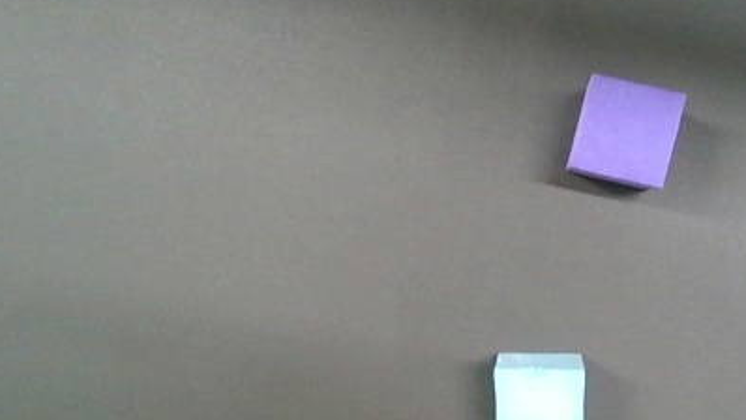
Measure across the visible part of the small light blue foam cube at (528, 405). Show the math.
Actual size ≈ 5.8 cm
Edges: (497, 405), (583, 405)
Apparent size = 583 − 497 = 86 px
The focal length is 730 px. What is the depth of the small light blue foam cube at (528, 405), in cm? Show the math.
Distance from the camera = focal length × actual size / apparent size = 730 × 5.8 / 86 = 49.2 cm
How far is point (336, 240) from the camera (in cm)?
54.4
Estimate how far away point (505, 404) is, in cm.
49.1
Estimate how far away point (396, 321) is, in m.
0.549
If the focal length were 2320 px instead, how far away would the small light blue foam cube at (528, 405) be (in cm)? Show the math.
Distance from the camera = focal length × actual size / apparent size = 2320 × 5.8 / 86 = 156.5 cm
